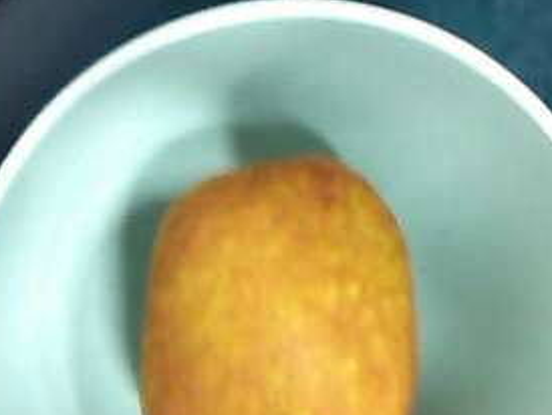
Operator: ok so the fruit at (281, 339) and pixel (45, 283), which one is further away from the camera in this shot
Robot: pixel (45, 283)
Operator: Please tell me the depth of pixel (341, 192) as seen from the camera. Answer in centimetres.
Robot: About 18.8cm.
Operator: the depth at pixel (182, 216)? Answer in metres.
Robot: Estimated at 0.185m.
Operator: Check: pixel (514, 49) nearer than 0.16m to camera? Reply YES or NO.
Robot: NO
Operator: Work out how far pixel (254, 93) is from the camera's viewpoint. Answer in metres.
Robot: I'd say 0.202m.
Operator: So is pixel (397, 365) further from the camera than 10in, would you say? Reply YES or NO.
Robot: NO
